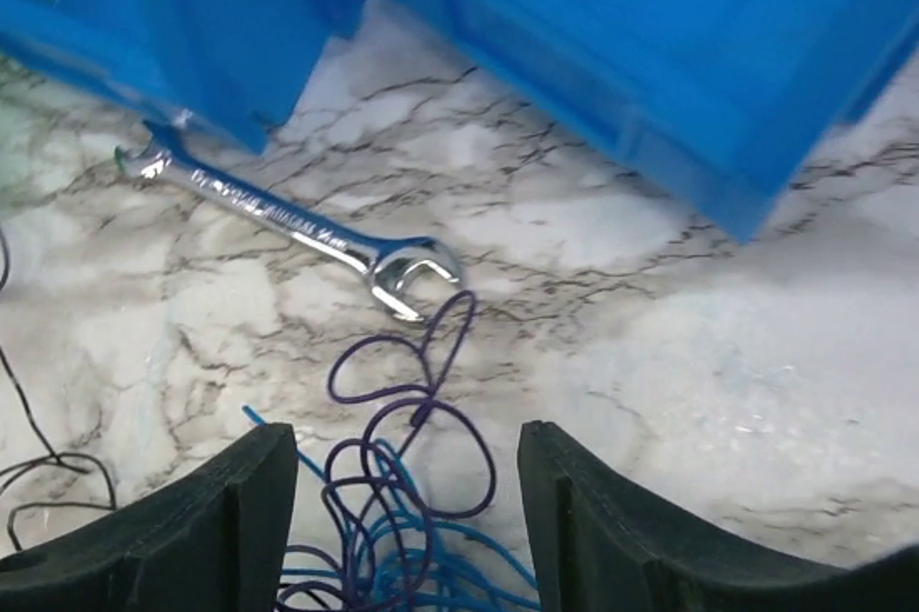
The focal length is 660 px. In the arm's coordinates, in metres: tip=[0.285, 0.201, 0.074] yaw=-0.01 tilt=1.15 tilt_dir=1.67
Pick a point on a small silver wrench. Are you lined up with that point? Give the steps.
Small silver wrench: pixel (386, 262)
Going straight down, the gripper lands at: (460, 464)
Error right in the picture ≈ -0.023 m
Error up in the picture ≈ 0.067 m
Picture right, in the arm's axes = (cos(yaw), sin(yaw)) = (cos(-0.01), sin(-0.01)) = (1.000, -0.010)
Picture up, in the arm's axes = (-sin(yaw), cos(yaw)) = (0.010, 1.000)
Move = error right · picture right + error up · picture up = -0.023 · (1.000, -0.010) + 0.067 · (0.010, 1.000) = (-0.022, 0.067) m
New position = tip + move = (0.285, 0.201) + (-0.022, 0.067) = (0.263, 0.268) m
Distance to move = √((-0.022)² + 0.067²) = 0.071 m
Lined up (within 0.02 m)? 0.071 ≥ 0.02, so no
